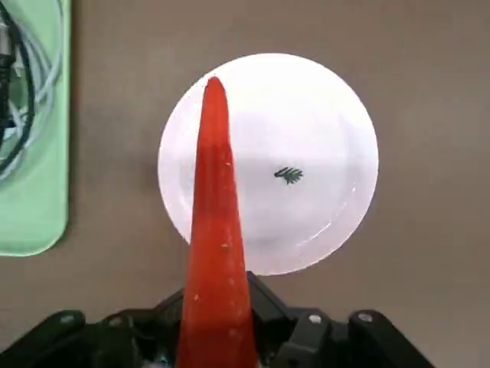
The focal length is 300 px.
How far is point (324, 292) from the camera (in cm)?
29.0
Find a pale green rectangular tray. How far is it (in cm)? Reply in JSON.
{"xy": [34, 192], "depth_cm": 24.2}
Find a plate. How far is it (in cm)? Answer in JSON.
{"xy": [303, 137], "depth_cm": 25.7}
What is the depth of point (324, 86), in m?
0.241
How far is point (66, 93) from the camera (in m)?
0.228
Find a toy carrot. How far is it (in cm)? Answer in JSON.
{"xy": [217, 333], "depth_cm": 9.8}
